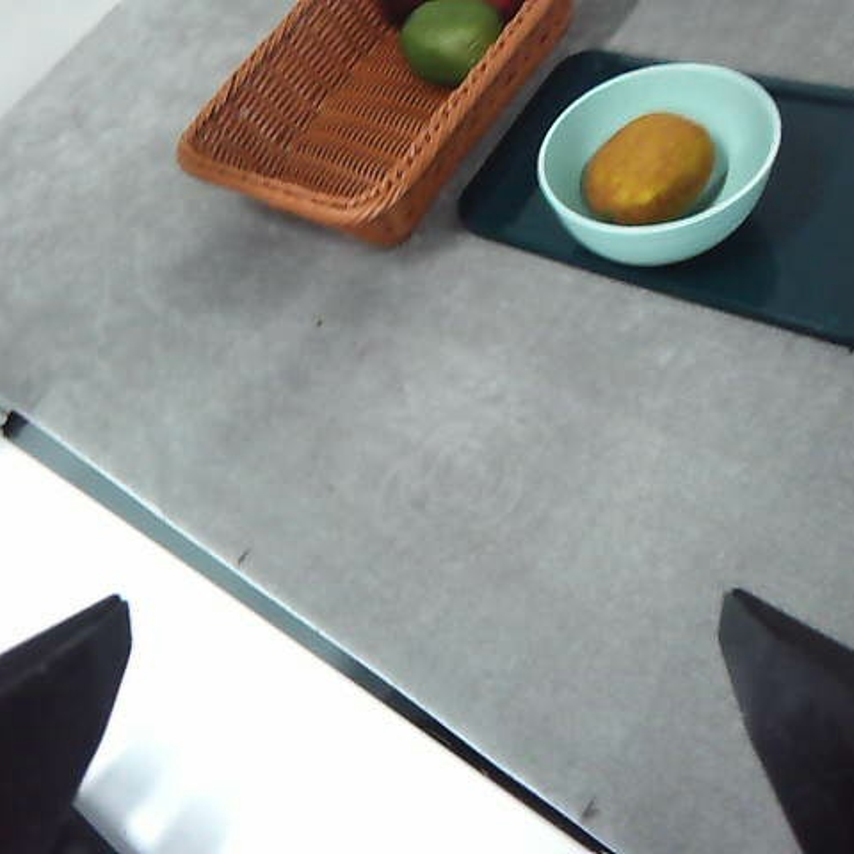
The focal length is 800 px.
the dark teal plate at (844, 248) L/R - Right.
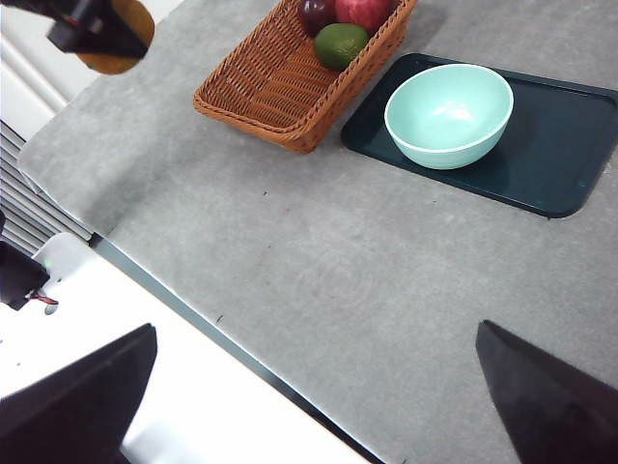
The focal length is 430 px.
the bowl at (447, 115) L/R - Right.
